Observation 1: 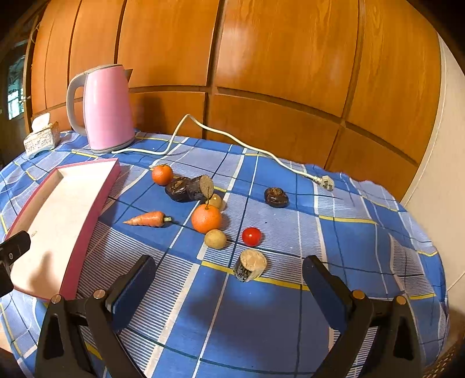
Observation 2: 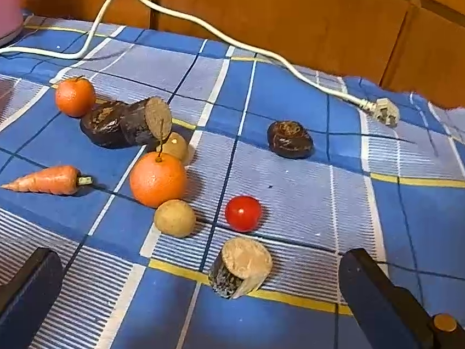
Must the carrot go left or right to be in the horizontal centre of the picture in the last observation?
right
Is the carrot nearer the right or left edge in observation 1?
left
